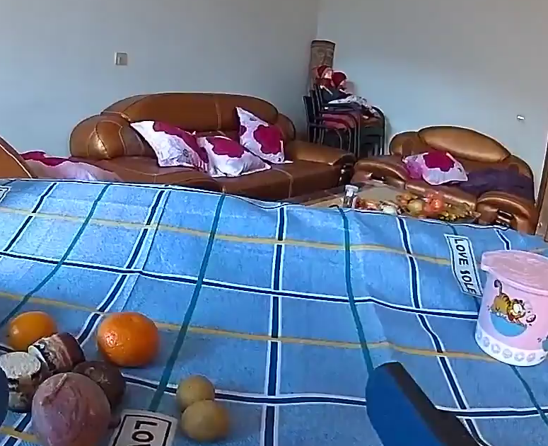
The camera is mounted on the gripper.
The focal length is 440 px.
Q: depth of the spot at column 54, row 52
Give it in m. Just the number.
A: 2.28
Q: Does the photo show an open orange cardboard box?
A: nope
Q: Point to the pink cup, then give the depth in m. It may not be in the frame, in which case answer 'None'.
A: column 522, row 308, 0.34 metres
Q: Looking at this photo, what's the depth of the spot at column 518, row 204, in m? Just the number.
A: 2.95
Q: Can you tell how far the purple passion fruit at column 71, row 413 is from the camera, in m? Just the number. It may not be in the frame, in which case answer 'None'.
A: 0.19
